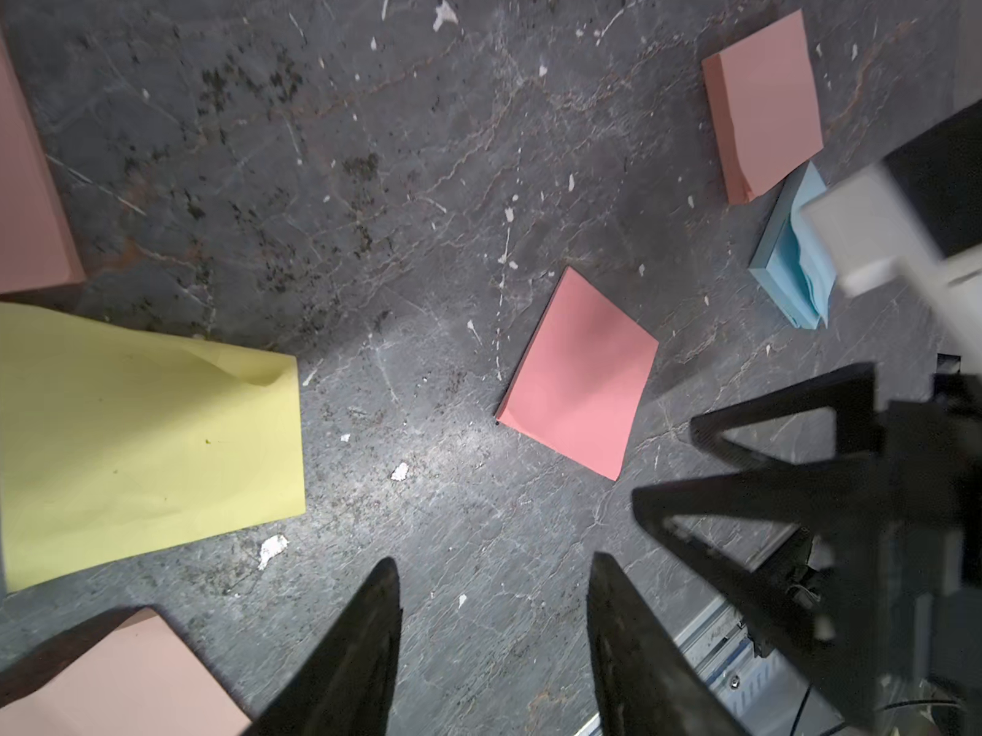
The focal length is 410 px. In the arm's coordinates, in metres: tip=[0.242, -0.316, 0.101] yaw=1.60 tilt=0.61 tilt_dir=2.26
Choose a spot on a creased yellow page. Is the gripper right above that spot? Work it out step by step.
Creased yellow page: at (142, 433)
Going straight down, the gripper lands at: (395, 463)
Error right in the image ≈ -0.078 m
Error up in the image ≈ 0.023 m
Image right, in the arm's axes = (cos(yaw), sin(yaw)) = (cos(1.60), sin(1.60)) = (-0.029, 1.000)
Image up, in the arm's axes = (-sin(yaw), cos(yaw)) = (-1.000, -0.029)
Move = error right · image right + error up · image up = -0.078 · (-0.029, 1.000) + 0.023 · (-1.000, -0.029) = (-0.021, -0.079) m
Target = tip + move = (0.242, -0.316) + (-0.021, -0.079) = (0.221, -0.395) m
Length of the move = √((-0.021)² + (-0.079)²) = 0.082 m
Lined up (within 0.02 m)? 0.082 ≥ 0.02, so no
